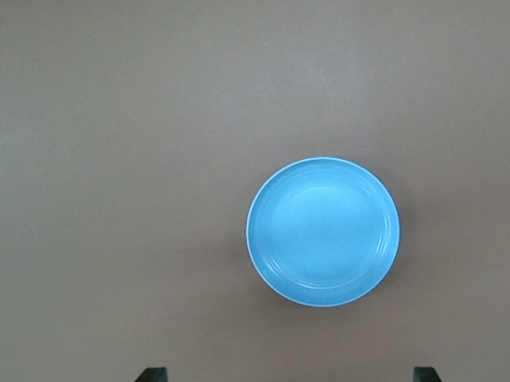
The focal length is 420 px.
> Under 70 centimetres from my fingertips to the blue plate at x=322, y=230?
Yes.
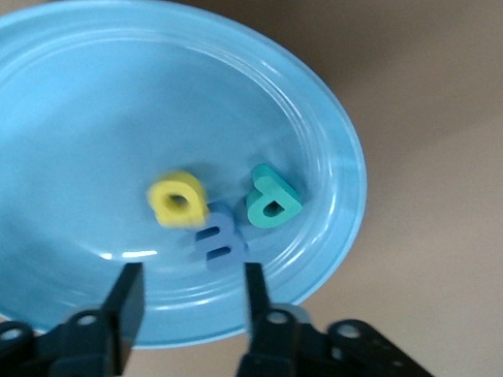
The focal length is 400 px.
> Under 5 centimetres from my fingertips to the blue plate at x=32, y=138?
No.
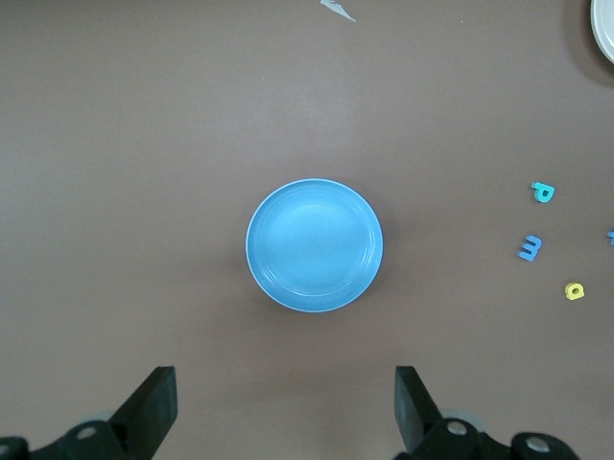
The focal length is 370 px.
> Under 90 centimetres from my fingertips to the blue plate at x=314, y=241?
Yes.
